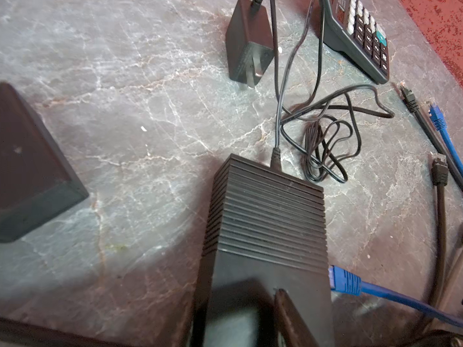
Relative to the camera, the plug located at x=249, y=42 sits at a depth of 15.6 centimetres.
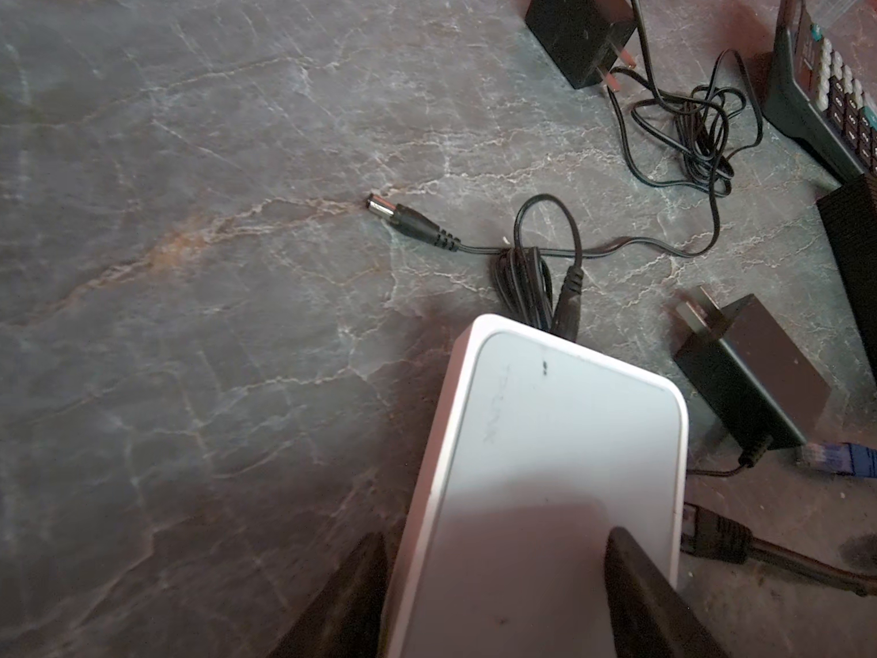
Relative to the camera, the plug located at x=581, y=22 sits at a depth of 19.3 centimetres.
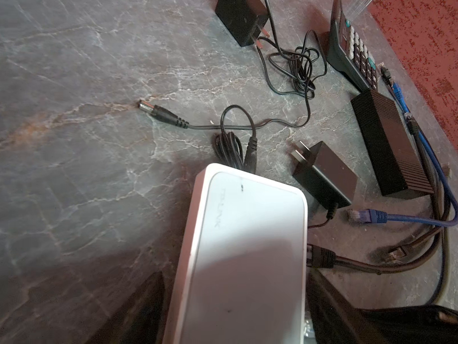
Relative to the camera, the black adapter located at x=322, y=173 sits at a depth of 16.3 centimetres.
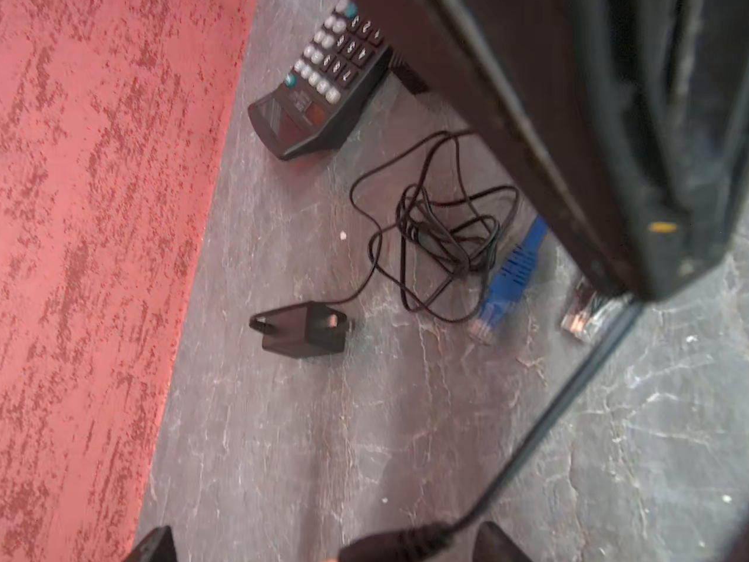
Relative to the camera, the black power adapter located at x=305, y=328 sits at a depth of 24.6 centimetres.
